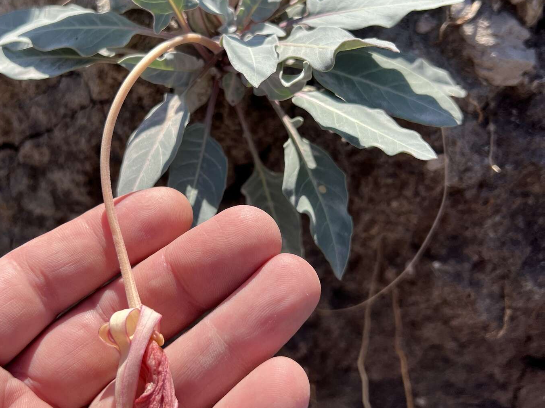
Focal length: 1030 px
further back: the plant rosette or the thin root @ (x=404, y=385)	The thin root
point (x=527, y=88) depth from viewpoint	14.0 inches
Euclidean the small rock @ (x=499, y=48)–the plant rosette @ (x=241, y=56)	3.9 inches
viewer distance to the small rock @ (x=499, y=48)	13.9 inches
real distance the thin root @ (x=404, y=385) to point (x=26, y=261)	6.1 inches
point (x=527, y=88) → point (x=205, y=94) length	4.4 inches
